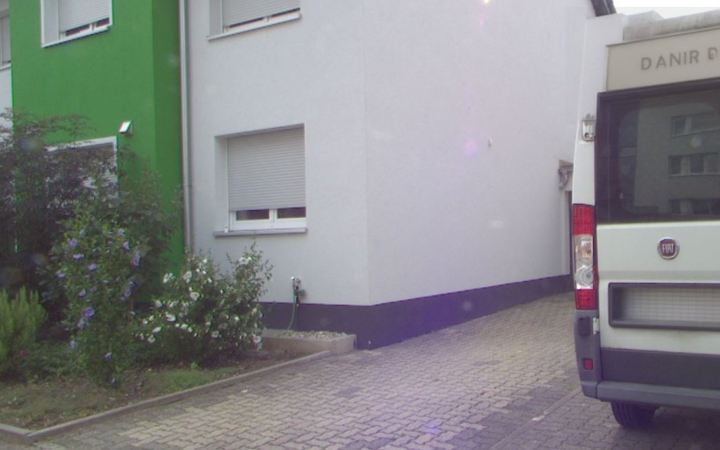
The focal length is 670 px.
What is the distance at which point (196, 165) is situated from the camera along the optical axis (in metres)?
9.96

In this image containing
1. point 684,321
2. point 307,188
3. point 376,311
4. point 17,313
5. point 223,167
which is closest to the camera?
point 684,321

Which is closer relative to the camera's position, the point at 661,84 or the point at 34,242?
the point at 661,84

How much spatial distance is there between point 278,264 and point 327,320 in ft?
3.56

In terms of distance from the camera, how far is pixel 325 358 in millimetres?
7607

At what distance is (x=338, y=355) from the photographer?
785 centimetres

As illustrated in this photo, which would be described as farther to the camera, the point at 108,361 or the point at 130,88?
the point at 130,88

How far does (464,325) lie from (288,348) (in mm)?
2862

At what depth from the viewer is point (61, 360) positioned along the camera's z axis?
750 centimetres

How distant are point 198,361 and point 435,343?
279 centimetres

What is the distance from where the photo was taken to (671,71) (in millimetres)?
3588

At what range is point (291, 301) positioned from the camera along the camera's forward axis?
29.2 ft

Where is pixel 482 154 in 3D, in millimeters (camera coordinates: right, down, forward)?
(1933, -1068, 10444)

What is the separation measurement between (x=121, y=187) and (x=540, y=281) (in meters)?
7.21

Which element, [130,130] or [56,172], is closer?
[56,172]

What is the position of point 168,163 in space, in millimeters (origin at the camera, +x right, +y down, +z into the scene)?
(-2624, -811, 9767)

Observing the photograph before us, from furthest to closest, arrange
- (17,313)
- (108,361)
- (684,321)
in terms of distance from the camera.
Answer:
(17,313) → (108,361) → (684,321)

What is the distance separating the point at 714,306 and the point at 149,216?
647cm

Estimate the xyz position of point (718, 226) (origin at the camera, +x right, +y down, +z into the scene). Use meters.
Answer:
(1.92, 0.01, 3.38)

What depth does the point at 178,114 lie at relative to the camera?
32.5 feet

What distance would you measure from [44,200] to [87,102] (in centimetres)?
248

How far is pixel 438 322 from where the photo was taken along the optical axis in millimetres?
9304

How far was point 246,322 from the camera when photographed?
737cm
